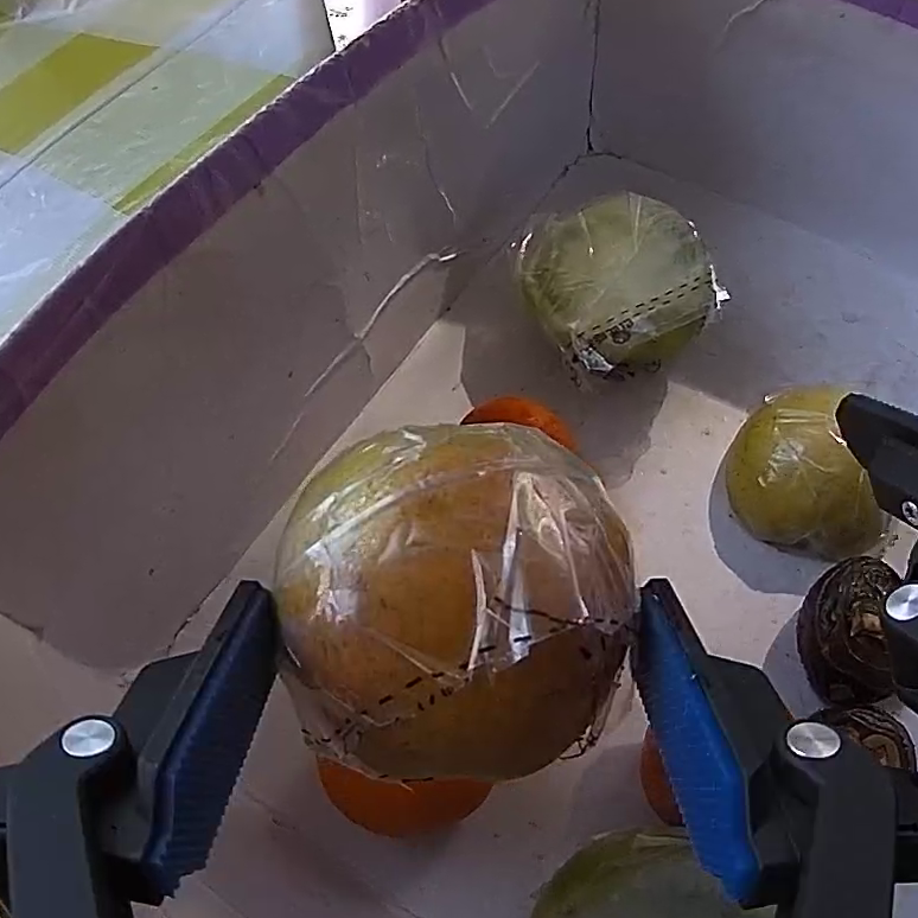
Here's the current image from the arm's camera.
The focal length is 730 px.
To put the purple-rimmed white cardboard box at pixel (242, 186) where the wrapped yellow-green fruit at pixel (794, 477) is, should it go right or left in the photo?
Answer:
right
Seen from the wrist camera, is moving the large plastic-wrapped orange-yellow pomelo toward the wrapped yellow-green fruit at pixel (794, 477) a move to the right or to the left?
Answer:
right
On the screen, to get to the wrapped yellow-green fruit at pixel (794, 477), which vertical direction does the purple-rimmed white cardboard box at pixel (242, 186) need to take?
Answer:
down
